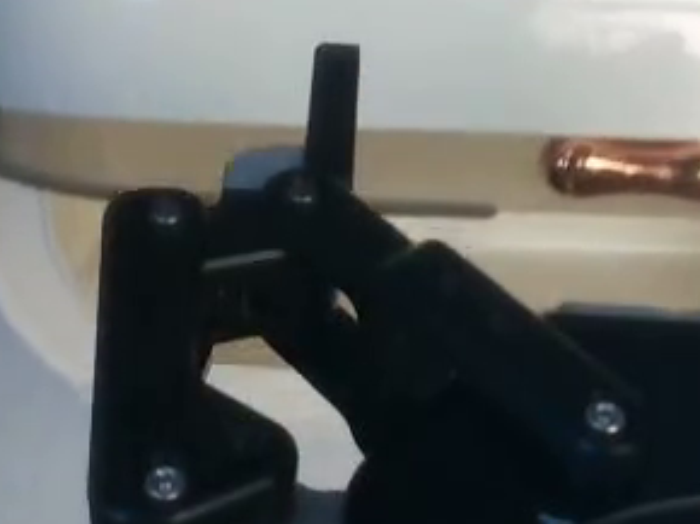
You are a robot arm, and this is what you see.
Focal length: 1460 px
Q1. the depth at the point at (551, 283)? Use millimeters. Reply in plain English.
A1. The point at (551, 283) lies at roughly 593 mm from the camera.

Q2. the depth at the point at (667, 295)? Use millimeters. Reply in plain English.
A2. The point at (667, 295) lies at roughly 591 mm from the camera.

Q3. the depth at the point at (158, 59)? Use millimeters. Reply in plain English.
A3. The point at (158, 59) lies at roughly 315 mm from the camera.

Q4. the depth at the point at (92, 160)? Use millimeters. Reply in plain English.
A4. The point at (92, 160) lies at roughly 324 mm from the camera.

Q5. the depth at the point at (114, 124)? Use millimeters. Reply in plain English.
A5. The point at (114, 124) lies at roughly 320 mm from the camera.

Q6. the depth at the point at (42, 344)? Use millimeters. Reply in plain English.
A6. The point at (42, 344) lies at roughly 457 mm from the camera.

